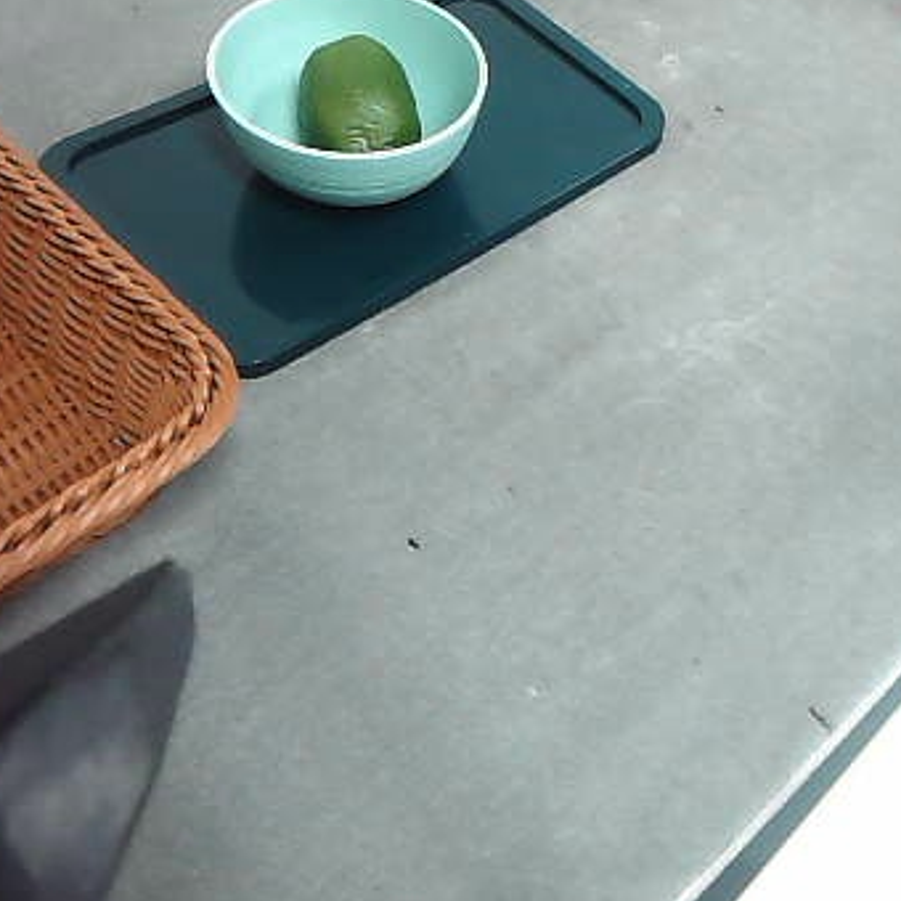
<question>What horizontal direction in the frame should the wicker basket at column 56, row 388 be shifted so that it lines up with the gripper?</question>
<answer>right</answer>
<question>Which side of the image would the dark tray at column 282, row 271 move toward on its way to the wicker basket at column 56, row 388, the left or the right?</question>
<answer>left</answer>
